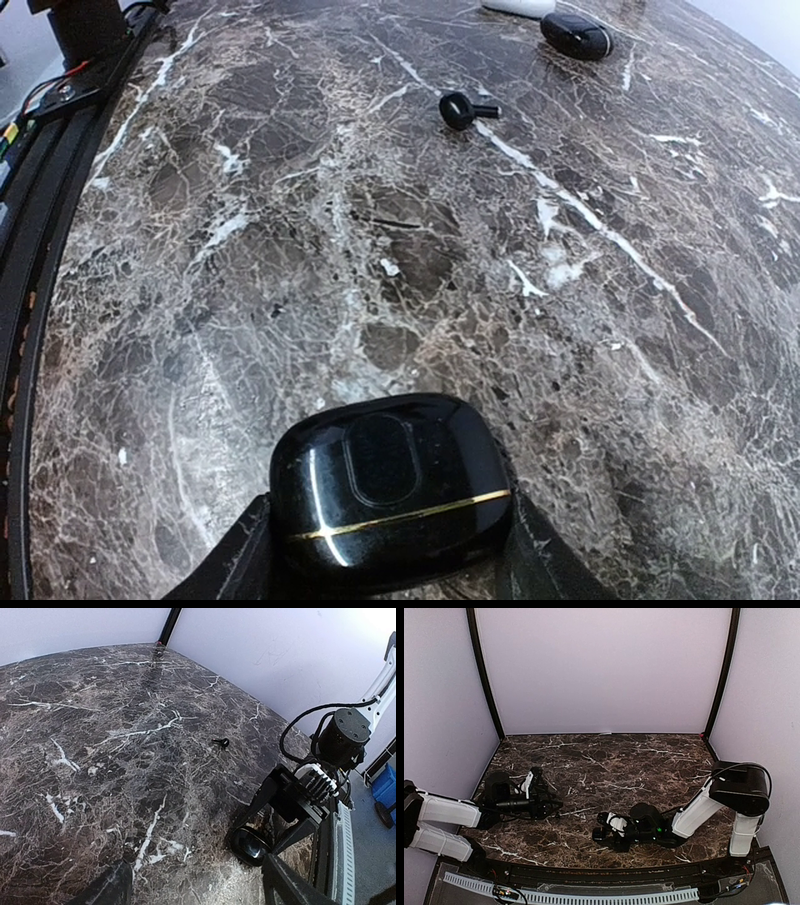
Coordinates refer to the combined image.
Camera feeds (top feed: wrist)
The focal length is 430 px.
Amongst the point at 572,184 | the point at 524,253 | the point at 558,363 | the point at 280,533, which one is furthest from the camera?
the point at 572,184

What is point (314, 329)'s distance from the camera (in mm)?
130

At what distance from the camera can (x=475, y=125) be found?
190 millimetres

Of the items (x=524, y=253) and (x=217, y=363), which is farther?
(x=524, y=253)

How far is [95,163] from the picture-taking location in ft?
0.621

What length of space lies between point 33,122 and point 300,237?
0.856 ft

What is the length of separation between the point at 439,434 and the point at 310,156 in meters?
0.135

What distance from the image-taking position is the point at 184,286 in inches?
5.50

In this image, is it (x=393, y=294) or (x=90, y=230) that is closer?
(x=393, y=294)

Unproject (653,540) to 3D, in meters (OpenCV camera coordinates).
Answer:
(0.072, 0.065, 0.089)

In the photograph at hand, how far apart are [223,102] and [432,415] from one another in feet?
0.681

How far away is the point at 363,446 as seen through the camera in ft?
0.287

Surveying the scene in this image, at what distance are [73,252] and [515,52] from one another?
0.280m

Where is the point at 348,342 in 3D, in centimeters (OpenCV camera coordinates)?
(-1.2, 1.2, 12.7)

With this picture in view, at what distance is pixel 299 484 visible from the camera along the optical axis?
0.085 meters

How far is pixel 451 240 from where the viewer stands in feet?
0.487

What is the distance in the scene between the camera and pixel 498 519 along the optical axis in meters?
0.080
